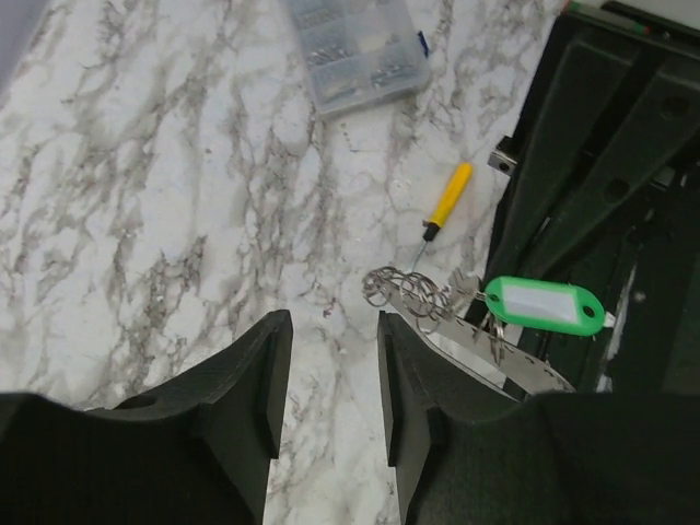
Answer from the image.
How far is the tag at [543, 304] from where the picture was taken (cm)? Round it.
About 17 centimeters
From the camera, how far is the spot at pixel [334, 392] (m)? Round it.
About 0.47 meters
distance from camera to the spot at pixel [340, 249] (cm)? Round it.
About 50 centimeters
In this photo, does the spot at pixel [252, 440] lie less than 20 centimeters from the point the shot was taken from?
Yes
